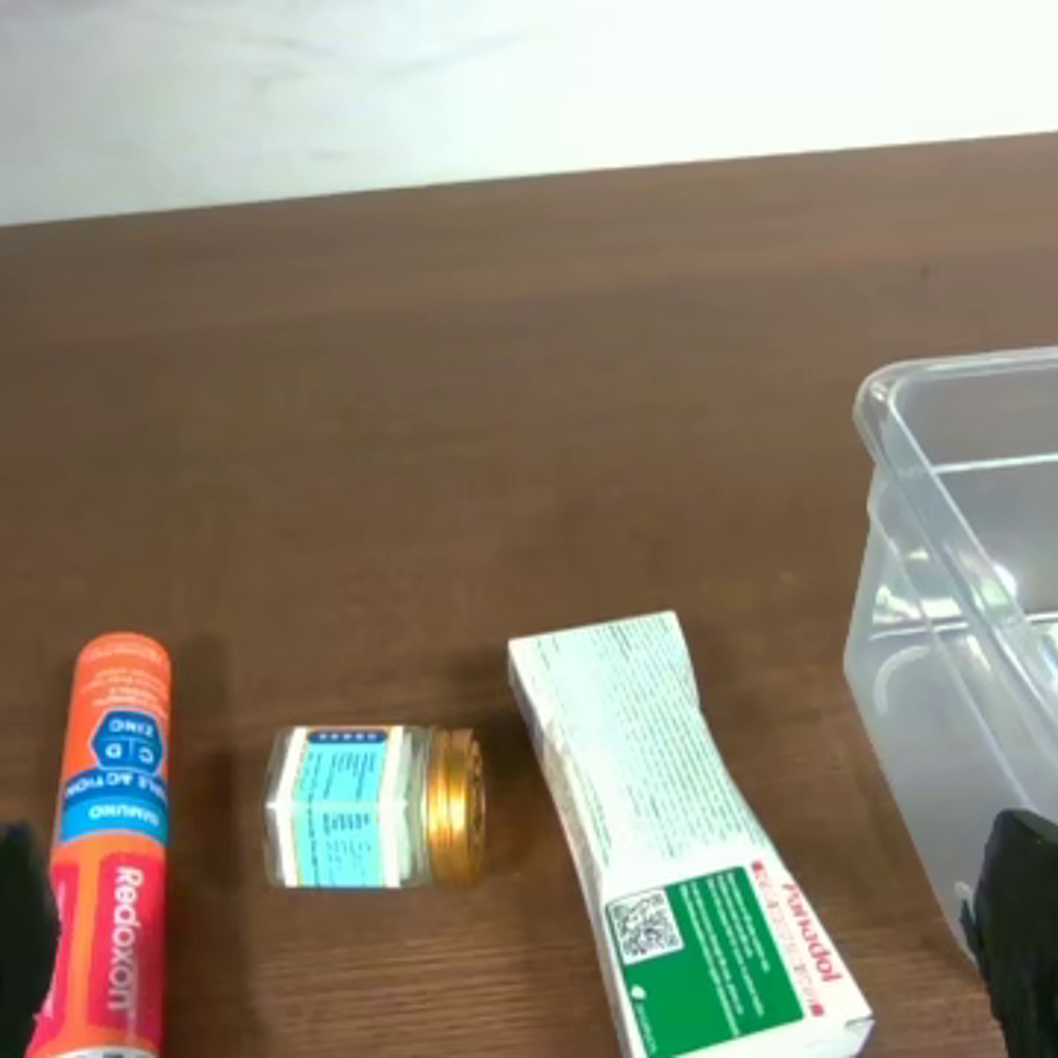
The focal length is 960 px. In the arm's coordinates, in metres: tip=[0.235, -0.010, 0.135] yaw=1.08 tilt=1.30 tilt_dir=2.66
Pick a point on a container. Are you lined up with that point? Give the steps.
Container: pixel (374, 783)
Spot straight below the gripper: below the image
Offset right in the image ≈ -0.040 m
Offset up in the image ≈ 0.083 m
Image right, in the arm's axes = (cos(yaw), sin(yaw)) = (cos(1.08), sin(1.08)) = (0.471, 0.882)
Image up, in the arm's axes = (-sin(yaw), cos(yaw)) = (-0.882, 0.471)
Move = offset right * image right + offset up * image up = -0.040 * (0.471, 0.882) + 0.083 * (-0.882, 0.471) = (-0.092, 0.004) m
Goal = tip + move = (0.235, -0.010) + (-0.092, 0.004) = (0.143, -0.006) m
Distance to move = sqrt((-0.092)^2 + 0.004^2) = 0.092 m
Lined up (within 0.02 m)? 0.092 >= 0.02, so no
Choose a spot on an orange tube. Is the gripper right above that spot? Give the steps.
Orange tube: pixel (119, 953)
Spot straight below the gripper: below the image
Offset right in the image ≈ -0.096 m
Offset up in the image ≈ 0.048 m
Image right, in the arm's axes = (cos(yaw), sin(yaw)) = (cos(1.08), sin(1.08)) = (0.471, 0.882)
Image up, in the arm's axes = (-sin(yaw), cos(yaw)) = (-0.882, 0.471)
Move = offset right * image right + offset up * image up = -0.096 * (0.471, 0.882) + 0.048 * (-0.882, 0.471) = (-0.088, -0.062) m
Goal = tip + move = (0.235, -0.010) + (-0.088, -0.062) = (0.147, -0.072) m
Distance to move = sqrt((-0.088)^2 + (-0.062)^2) = 0.108 m
Lined up (within 0.02 m)? 0.108 >= 0.02, so no
